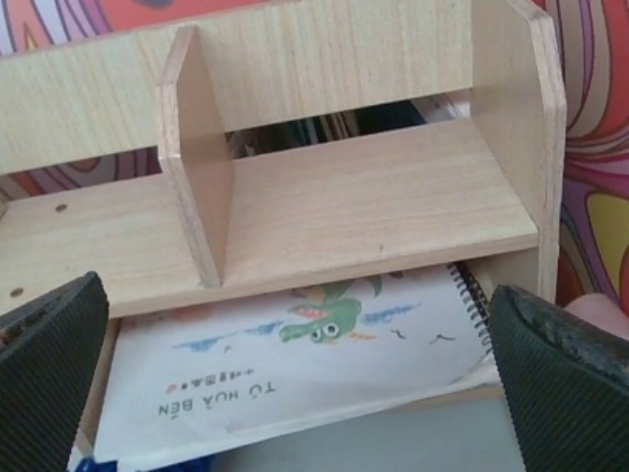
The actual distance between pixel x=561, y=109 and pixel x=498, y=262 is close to 16.8 cm.
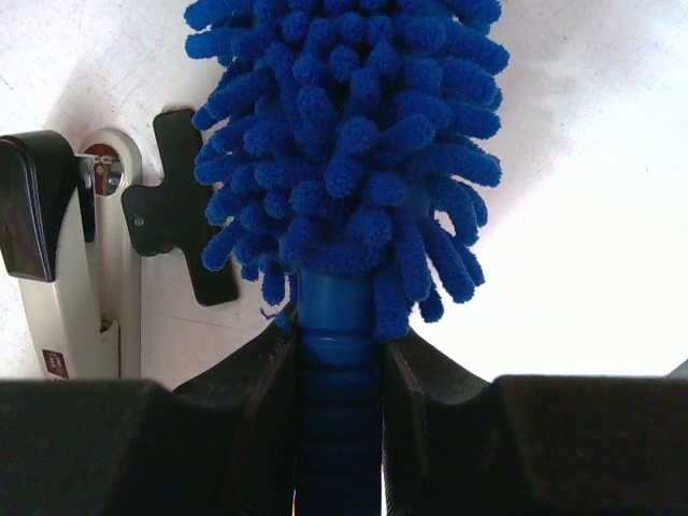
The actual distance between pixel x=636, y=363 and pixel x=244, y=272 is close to 17.4 cm.
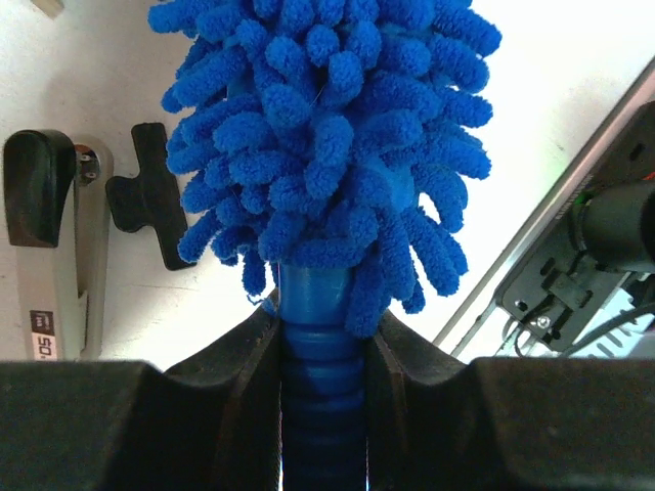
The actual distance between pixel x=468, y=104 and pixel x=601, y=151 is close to 27.1 cm.
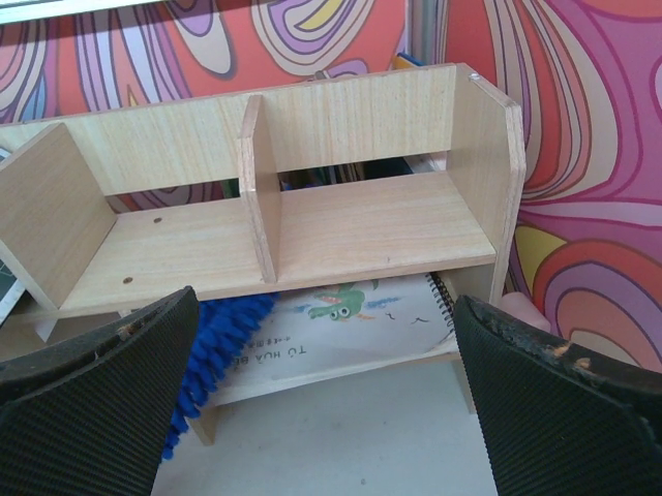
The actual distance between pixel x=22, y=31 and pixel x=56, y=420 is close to 69.7 cm.
